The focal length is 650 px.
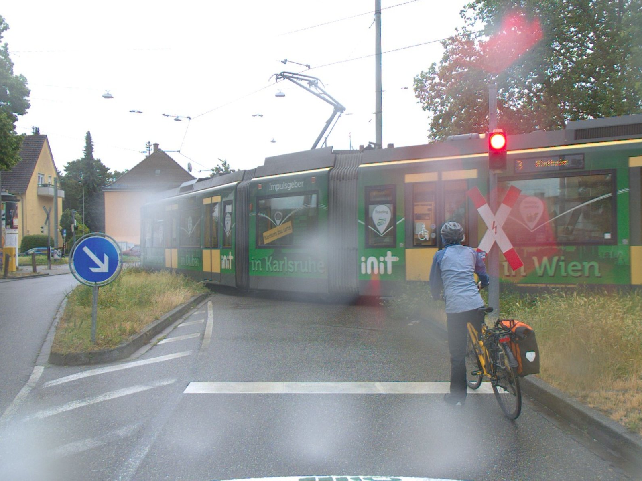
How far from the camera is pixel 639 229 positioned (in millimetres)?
11007

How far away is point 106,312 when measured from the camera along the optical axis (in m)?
11.0

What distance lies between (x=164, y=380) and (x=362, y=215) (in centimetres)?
659

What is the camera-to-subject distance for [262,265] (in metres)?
16.3

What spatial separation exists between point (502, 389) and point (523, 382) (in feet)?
1.15

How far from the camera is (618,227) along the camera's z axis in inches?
444

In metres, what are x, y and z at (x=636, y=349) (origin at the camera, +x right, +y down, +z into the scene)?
(3.28, 1.08, 6.76)

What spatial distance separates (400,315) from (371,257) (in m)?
2.09

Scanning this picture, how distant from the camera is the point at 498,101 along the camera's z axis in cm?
3375

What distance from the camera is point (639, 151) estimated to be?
1112cm

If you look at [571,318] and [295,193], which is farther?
[295,193]

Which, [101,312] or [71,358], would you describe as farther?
[101,312]

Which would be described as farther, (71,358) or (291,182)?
(291,182)

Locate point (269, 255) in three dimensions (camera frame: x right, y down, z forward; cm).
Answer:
(-128, 35, 1605)

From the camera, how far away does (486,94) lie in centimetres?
3081

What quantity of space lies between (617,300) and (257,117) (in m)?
17.0

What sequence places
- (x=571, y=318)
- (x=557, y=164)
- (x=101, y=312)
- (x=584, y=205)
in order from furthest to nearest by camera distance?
(x=557, y=164), (x=101, y=312), (x=584, y=205), (x=571, y=318)

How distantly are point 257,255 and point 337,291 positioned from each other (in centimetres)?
294

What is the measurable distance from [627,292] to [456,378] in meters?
5.78

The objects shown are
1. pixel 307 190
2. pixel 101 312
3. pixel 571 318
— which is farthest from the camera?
pixel 307 190

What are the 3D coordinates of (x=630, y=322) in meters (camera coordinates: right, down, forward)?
(3.46, 0.88, 7.28)

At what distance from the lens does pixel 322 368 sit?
25.3 feet

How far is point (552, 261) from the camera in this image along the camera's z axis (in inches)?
469
